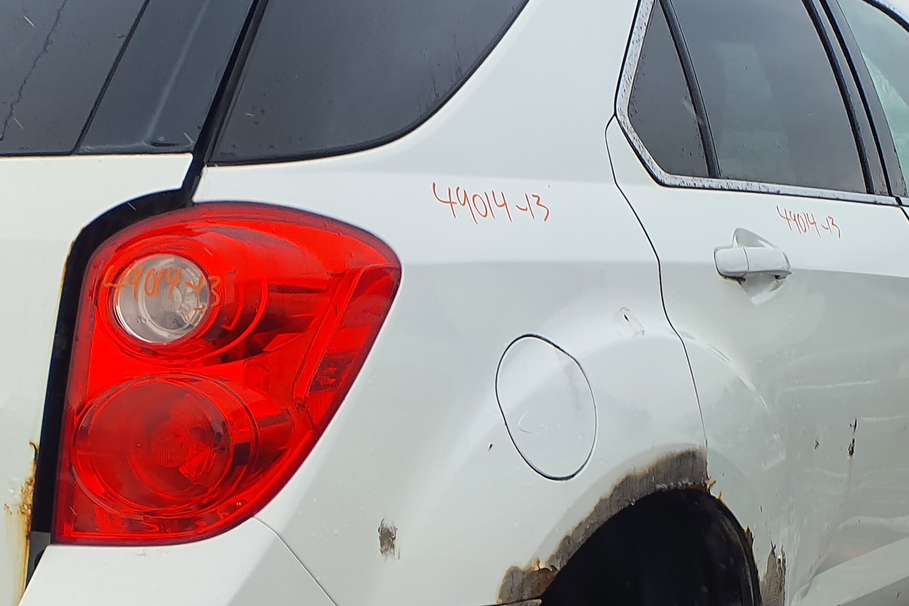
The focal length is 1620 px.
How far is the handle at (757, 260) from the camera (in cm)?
217.4
